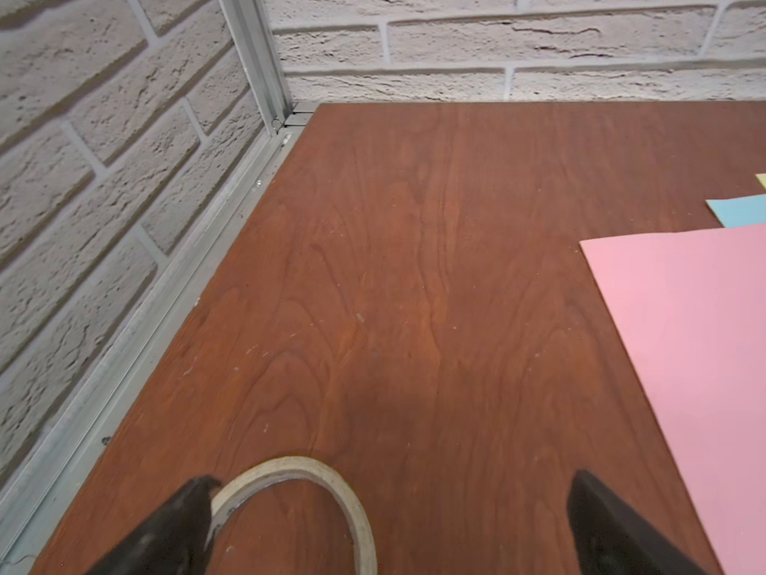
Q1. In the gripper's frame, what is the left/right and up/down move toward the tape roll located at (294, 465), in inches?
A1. left 2.1 in; down 3.3 in

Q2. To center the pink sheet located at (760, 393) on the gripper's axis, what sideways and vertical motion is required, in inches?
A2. right 7.6 in; down 2.0 in

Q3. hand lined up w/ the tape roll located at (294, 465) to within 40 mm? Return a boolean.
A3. false

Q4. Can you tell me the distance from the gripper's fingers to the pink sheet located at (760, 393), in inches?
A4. 8.5 in

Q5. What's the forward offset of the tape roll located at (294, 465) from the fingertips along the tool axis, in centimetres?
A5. 7.1 cm

